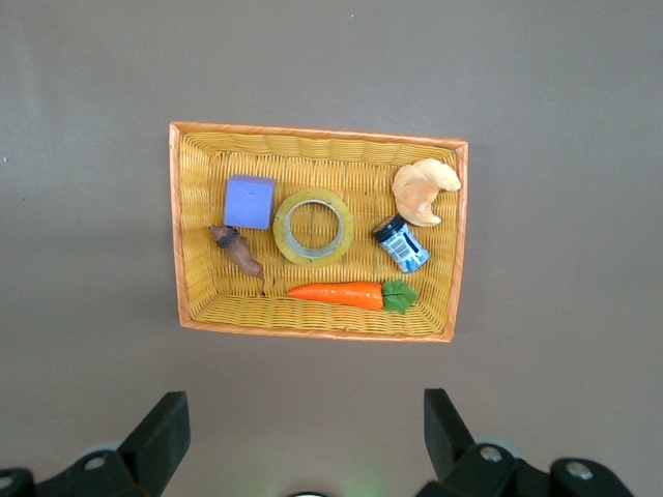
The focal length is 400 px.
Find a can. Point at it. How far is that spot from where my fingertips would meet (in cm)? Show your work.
Where the fingertips would meet: pixel (307, 396), depth ≈ 16.4 cm
Can: pixel (395, 237), depth ≈ 55.8 cm
Ahead = object depth - fingertip depth = 55.8 - 16.4 = 39.4 cm
Right of the fingertips ≈ 9.6 cm
Down from the fingertips ≈ -7.7 cm
Total distance = sqrt(ahead^2 + right^2 + down^2) = sqrt(39.4^2 + 9.6^2 + (-7.7)^2) = 41.3 cm
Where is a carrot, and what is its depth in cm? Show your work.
Pixel: (392, 295)
Edges: (300, 286), (416, 297)
Span in the image = sqrt((416 - 300)^2 + (297 - 286)^2) = 117 px
True span ≈ 17.0 cm
Depth = focal length * true span / span in the image = 400 * 17.0 / 117 = 58.1 cm
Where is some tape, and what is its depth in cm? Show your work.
Pixel: (312, 258)
Edges: (272, 227), (353, 227)
Span in the image = 353 - 272 = 81 px
True span ≈ 11.1 cm
Depth = focal length * true span / span in the image = 400 * 11.1 / 81 = 54.8 cm
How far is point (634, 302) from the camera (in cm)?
61.8
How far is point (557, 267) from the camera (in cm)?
60.7
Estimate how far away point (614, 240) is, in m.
0.601
